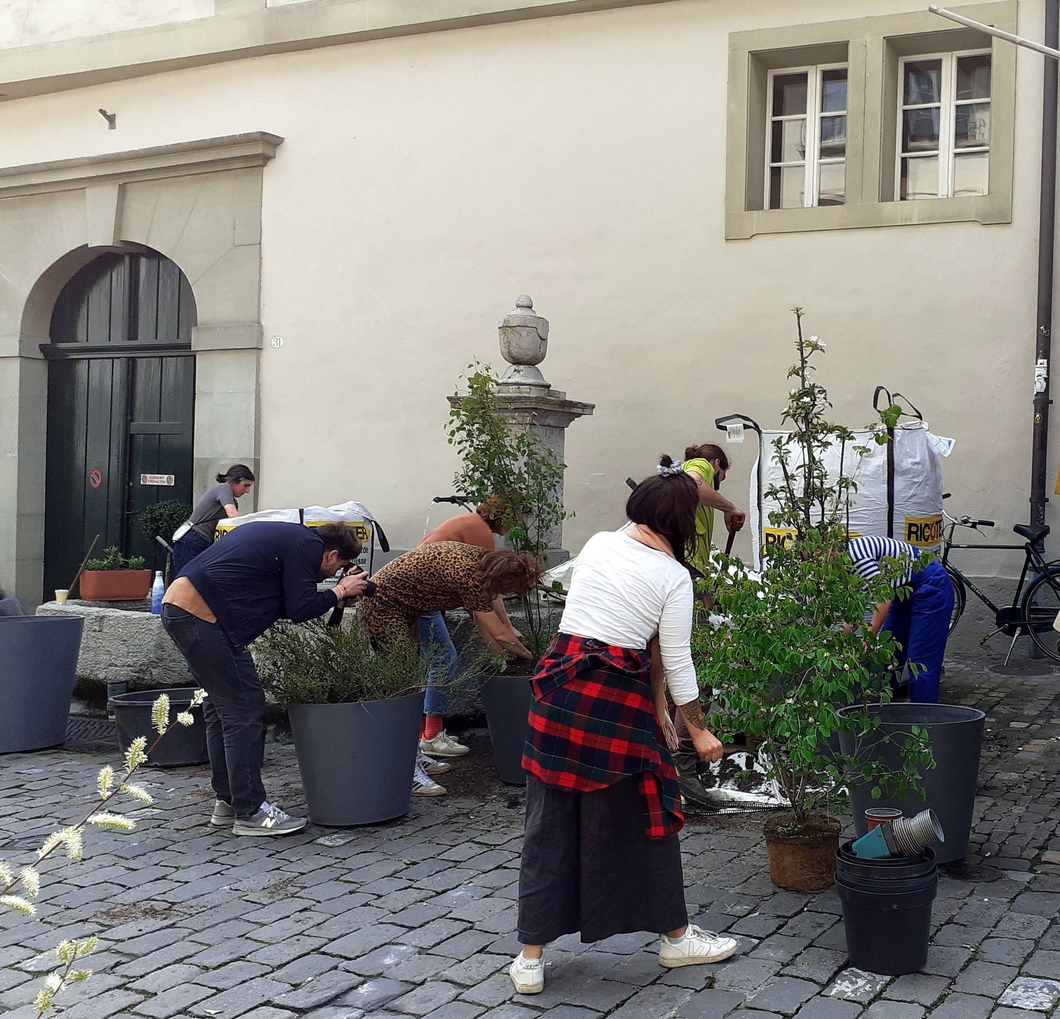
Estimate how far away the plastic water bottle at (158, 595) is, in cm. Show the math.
Edge pixels: (161, 570), (154, 614)
Physical size across the view ≈ 32.5 cm
Apparent size = sqrt((161 - 154)^2 + (614 - 570)^2) = 45 px
Focal length ≈ 1200 px
Distance = focal length * physical size / apparent size = 1200 * 32.5 / 45 = 866.7 cm
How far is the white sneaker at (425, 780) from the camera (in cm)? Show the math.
Edge pixels: (411, 790), (446, 790)
Physical size across the view ≈ 17.7 cm
Apparent size = 446 - 411 = 35 px
Distance = focal length * physical size / apparent size = 1200 * 17.7 / 35 = 606.9 cm
